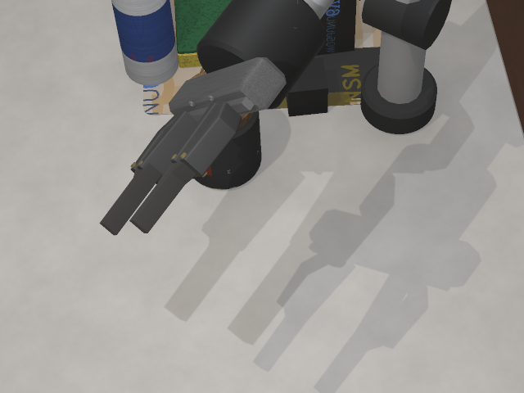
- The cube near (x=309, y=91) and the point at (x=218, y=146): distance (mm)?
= 484
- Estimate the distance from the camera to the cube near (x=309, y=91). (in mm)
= 1298
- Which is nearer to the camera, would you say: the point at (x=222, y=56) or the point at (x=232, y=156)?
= point at (x=222, y=56)
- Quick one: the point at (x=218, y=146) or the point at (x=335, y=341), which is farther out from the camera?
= point at (x=335, y=341)
